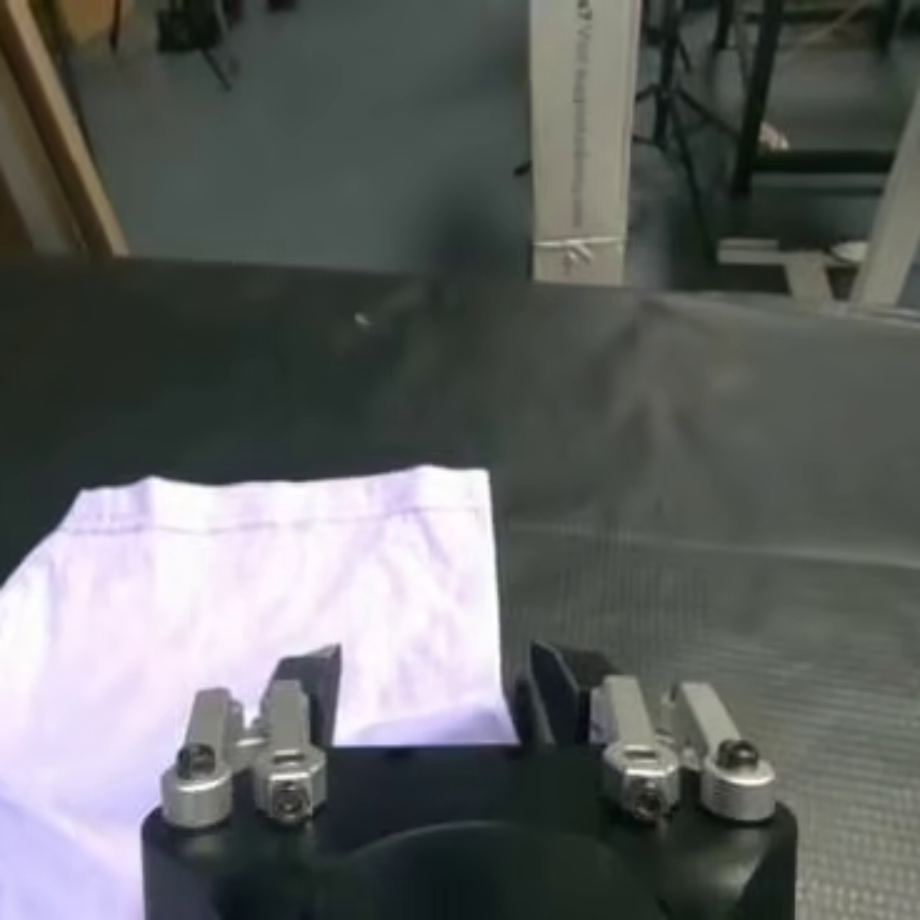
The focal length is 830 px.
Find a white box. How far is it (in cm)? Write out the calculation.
Location: (598, 101)
Endpoints: (533, 142), (628, 142)
Size in the image = 628 − 533 = 95 px
True size ≈ 10.7 cm
Depth = focal length × true size / size in the image = 830 × 10.7 / 95 = 93.5 cm
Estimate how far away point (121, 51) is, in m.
3.333
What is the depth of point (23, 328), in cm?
40.0
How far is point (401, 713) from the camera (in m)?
0.234
